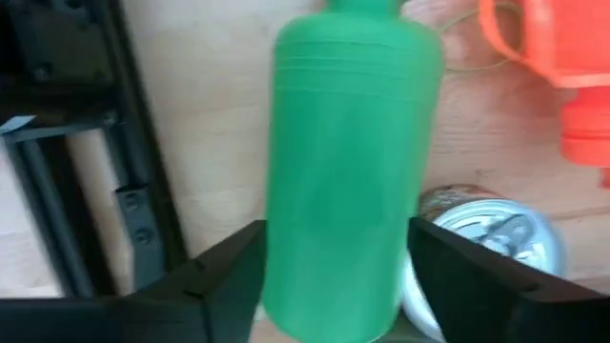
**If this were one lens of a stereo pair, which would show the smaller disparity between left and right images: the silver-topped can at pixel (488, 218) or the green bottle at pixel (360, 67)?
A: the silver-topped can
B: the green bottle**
A

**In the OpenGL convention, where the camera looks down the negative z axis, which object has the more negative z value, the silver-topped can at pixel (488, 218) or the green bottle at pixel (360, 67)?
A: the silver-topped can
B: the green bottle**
A

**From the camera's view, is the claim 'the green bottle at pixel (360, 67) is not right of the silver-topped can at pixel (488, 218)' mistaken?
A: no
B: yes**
A

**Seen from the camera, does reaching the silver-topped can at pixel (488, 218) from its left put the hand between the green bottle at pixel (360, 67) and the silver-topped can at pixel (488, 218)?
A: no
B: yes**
B

